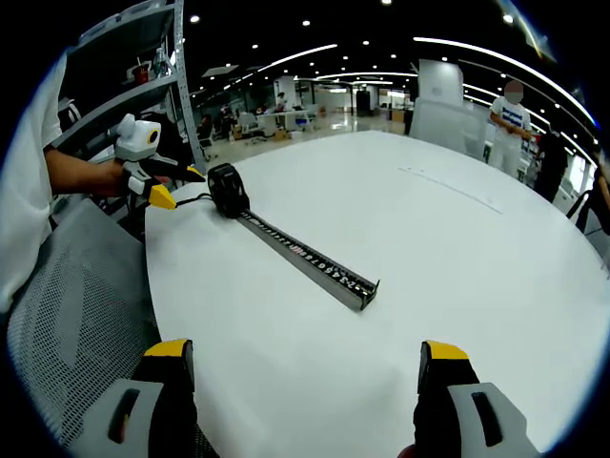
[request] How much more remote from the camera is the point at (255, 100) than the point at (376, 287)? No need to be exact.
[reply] 468cm
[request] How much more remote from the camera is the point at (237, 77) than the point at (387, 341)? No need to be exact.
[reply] 409cm
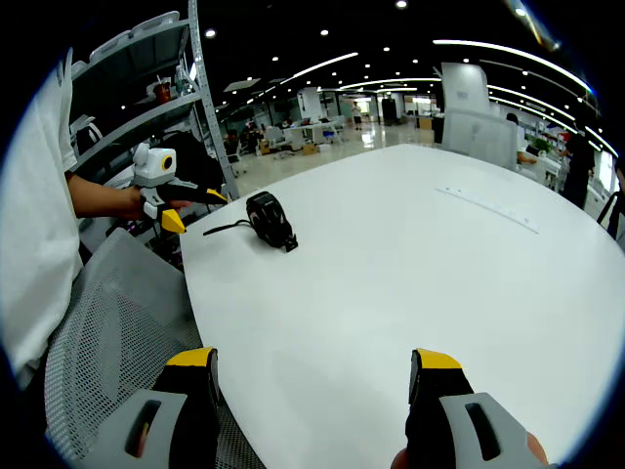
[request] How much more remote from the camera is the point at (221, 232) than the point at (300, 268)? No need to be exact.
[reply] 18cm
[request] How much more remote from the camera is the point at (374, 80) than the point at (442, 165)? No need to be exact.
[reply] 399cm
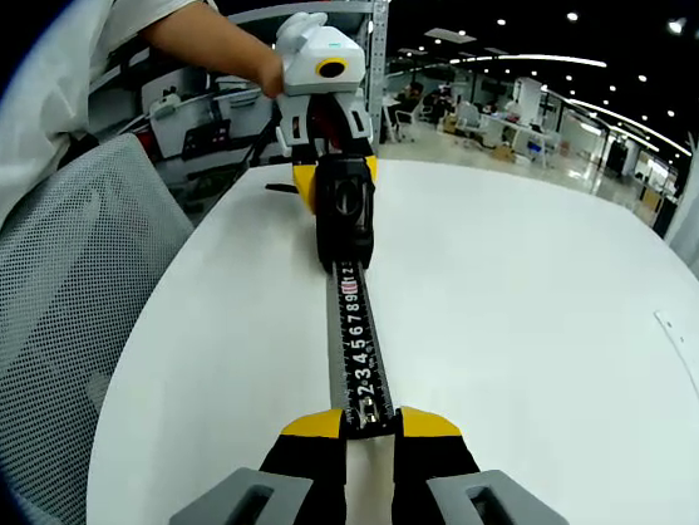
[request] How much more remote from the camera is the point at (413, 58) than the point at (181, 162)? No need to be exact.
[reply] 313cm
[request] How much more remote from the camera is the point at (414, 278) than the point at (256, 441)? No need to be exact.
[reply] 12cm
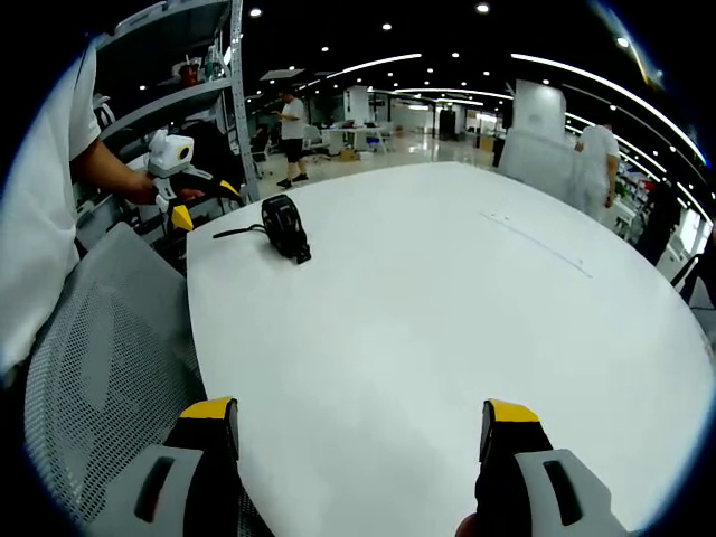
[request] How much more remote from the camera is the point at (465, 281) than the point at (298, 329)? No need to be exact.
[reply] 4cm
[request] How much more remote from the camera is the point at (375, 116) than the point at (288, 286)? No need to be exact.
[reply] 453cm
